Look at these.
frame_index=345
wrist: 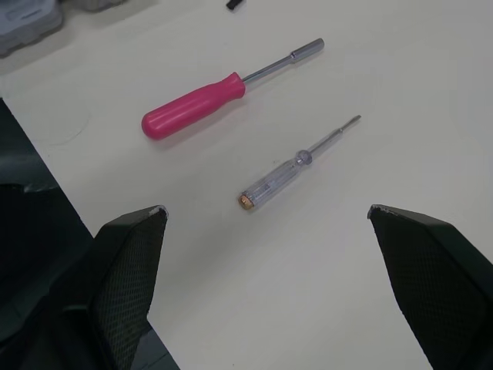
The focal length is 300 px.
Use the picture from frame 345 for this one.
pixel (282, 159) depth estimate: 26.5 cm
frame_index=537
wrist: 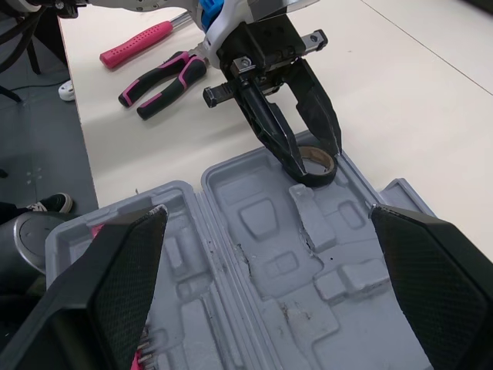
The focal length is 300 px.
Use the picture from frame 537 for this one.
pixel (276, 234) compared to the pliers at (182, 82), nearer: Pixel (276, 234)
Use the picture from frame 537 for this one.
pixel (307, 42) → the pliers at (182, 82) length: 16.6 cm
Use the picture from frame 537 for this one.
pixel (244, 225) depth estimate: 23.7 cm
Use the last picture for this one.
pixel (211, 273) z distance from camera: 21.7 cm
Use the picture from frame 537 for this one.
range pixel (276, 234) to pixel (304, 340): 7.5 cm
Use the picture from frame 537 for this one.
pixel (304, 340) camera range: 18.8 cm
